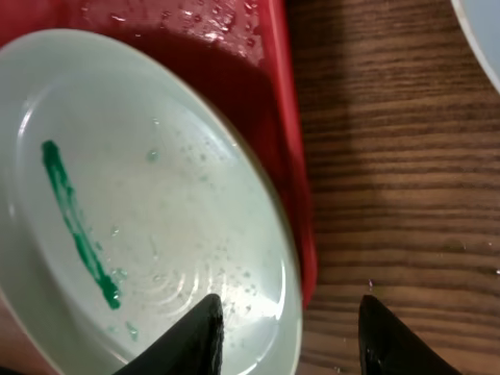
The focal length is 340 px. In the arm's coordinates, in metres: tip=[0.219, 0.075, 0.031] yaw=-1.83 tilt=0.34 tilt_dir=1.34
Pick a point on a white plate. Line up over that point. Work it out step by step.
White plate: at (35, 105)
Going straight down, the gripper lands at: (329, 229)
Error right in the picture ≈ -0.136 m
Error up in the picture ≈ 0.040 m
Picture right, in the arm's axes = (cos(yaw), sin(yaw)) = (cos(-1.83), sin(-1.83)) = (-0.256, -0.967)
Picture up, in the arm's axes = (-sin(yaw), cos(yaw)) = (0.967, -0.256)
Move = error right · picture right + error up · picture up = -0.136 · (-0.256, -0.967) + 0.040 · (0.967, -0.256) = (0.073, 0.121) m
Goal = tip + move = (0.219, 0.075) + (0.073, 0.121) = (0.292, 0.196) m
Length of the move = √(0.073² + 0.121²) = 0.141 m
Lined up before the move (within 0.02 m)? 0.141 ≥ 0.02, so no
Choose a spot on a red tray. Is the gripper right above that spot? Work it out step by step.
Red tray: at (216, 40)
Going straight down, the gripper lands at: (329, 229)
Error right in the picture ≈ -0.044 m
Error up in the picture ≈ 0.068 m
Picture right, in the arm's axes = (cos(yaw), sin(yaw)) = (cos(-1.83), sin(-1.83)) = (-0.256, -0.967)
Picture up, in the arm's axes = (-sin(yaw), cos(yaw)) = (0.967, -0.256)
Move = error right · picture right + error up · picture up = -0.044 · (-0.256, -0.967) + 0.068 · (0.967, -0.256) = (0.077, 0.025) m
Goal = tip + move = (0.219, 0.075) + (0.077, 0.025) = (0.296, 0.100) m
Length of the move = √(0.077² + 0.025²) = 0.081 m
Lined up (within 0.02 m)? 0.081 ≥ 0.02, so no
